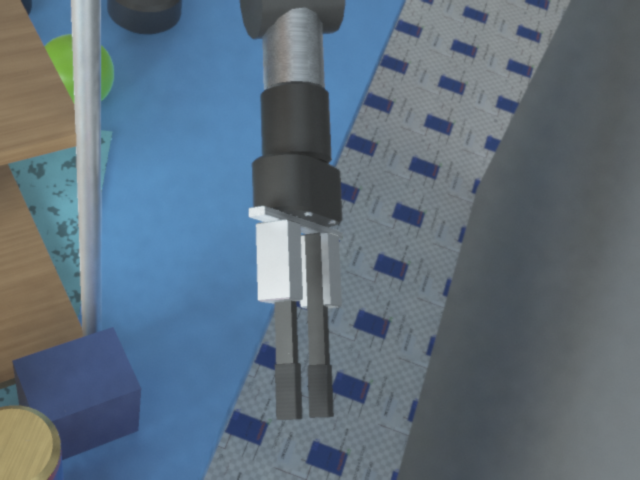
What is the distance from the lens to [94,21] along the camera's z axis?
426 mm

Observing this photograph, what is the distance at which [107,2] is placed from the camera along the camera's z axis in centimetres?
89.7

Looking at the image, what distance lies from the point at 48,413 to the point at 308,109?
0.841 ft

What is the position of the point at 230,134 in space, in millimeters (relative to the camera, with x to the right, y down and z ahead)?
(-82, -96, 843)

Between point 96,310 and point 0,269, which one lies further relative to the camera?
point 0,269

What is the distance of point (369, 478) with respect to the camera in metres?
1.621

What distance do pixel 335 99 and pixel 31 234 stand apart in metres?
0.325

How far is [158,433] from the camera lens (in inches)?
25.88

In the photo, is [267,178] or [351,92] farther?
[351,92]

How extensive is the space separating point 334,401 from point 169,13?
3.201 ft

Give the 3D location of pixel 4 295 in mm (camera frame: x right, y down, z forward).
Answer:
(-235, 41, 687)

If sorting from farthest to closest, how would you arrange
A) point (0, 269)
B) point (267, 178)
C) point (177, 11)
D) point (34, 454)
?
1. point (177, 11)
2. point (0, 269)
3. point (267, 178)
4. point (34, 454)

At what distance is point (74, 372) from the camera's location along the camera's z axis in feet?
1.971

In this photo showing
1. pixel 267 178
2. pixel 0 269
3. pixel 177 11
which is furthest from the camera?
pixel 177 11

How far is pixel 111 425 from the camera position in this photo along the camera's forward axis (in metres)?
0.625

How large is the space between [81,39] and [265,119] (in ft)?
0.658

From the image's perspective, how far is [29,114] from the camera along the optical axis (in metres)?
0.490

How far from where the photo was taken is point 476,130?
7.234 ft

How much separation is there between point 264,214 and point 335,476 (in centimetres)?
113.0

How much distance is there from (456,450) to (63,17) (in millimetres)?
694

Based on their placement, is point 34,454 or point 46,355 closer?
point 34,454

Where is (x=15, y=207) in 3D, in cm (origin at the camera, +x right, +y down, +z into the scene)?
(-24.3, -2.6, 73.6)

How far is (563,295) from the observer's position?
2.965 ft
